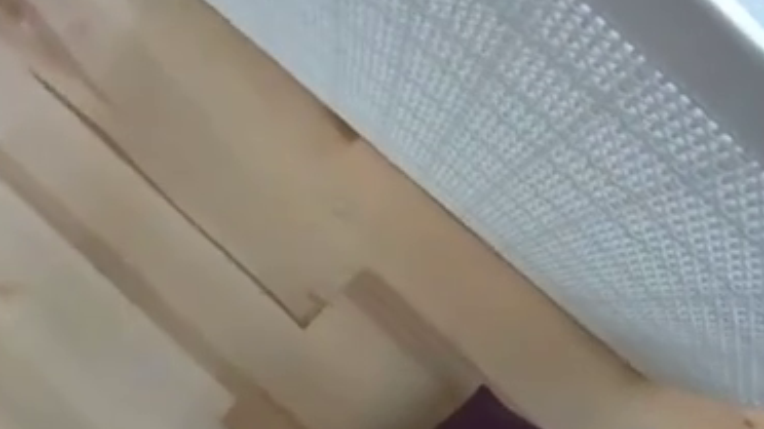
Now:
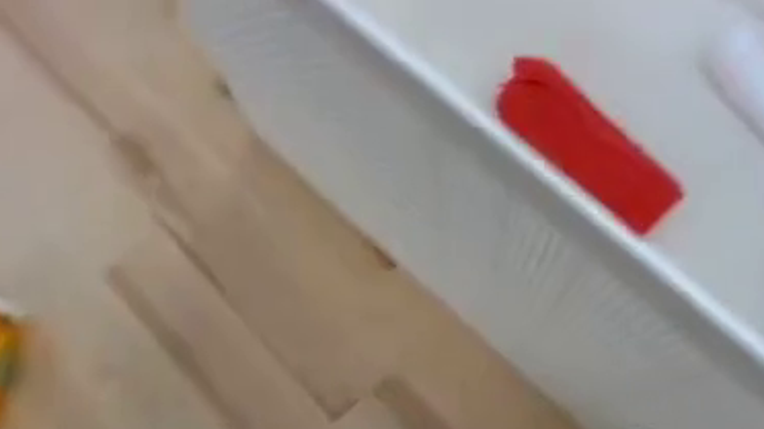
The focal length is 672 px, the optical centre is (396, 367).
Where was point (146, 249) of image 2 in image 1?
[33, 121]
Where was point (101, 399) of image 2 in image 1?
[7, 322]
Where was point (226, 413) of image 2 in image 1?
[172, 328]
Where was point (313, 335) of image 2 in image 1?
[267, 226]
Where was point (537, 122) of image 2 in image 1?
out of view
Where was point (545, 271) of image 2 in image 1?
[650, 168]
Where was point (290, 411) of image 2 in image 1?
[250, 320]
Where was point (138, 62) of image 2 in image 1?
out of view
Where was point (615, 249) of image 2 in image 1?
out of view
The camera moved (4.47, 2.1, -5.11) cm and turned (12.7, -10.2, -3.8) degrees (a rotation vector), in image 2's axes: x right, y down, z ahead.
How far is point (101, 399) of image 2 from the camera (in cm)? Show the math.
Same point in image 1: (7, 322)
Lens distortion: small
Without the rotation = (7, 322) rotated by (-12.7, 10.2, 3.8) degrees = (150, 450)
Shift in y = 450 - 399 = 51 px
Pixels from centre = 450 - 367 = 83 px
Depth = (focal length · move down - pixels from centre · move ahead) / shift = (672 · 2.1 - 83 · (-5.11)) / 51 = (1411.2 - (-424.13)) / 51 = 1835.33 / 51 = 36.0 cm
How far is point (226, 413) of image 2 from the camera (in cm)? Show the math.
Same point in image 1: (172, 328)
Lens distortion: small
Without the rotation = (172, 328) rotated by (-12.7, 10.2, 3.8) degrees = (296, 466)
Shift in x = 296 - 226 = 70 px
Pixels from centre = 296 - 396 = -100 px
Depth = (focal length · move right - pixels from centre · move ahead) / shift = (672 · 4.47 - (-100) · (-5.11)) / 70 = (3003.84 - 511) / 70 = 2492.84 / 70 = 35.6 cm
